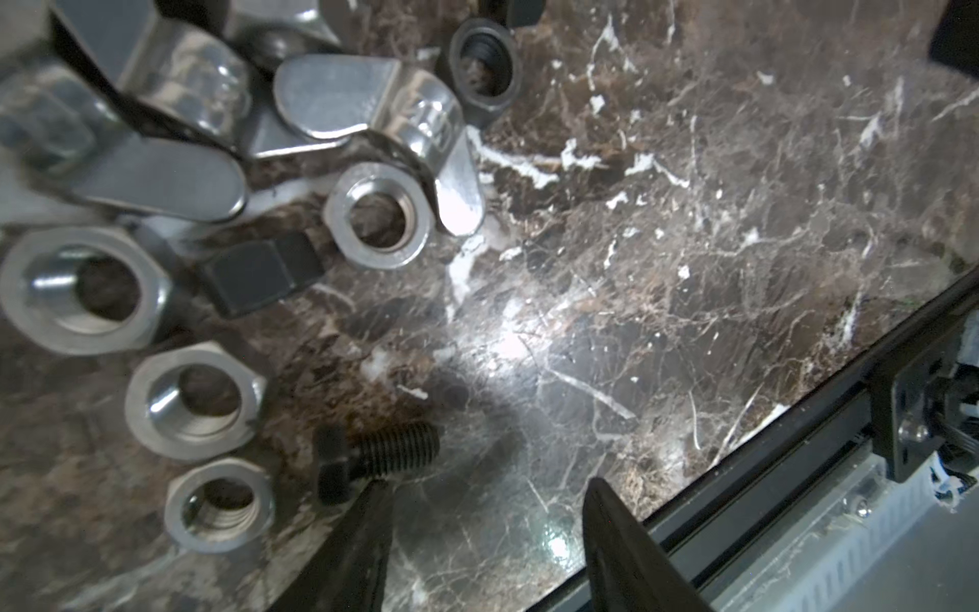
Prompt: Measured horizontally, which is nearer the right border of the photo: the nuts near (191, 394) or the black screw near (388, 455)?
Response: the black screw

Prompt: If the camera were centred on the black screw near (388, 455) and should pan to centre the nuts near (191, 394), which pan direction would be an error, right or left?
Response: right

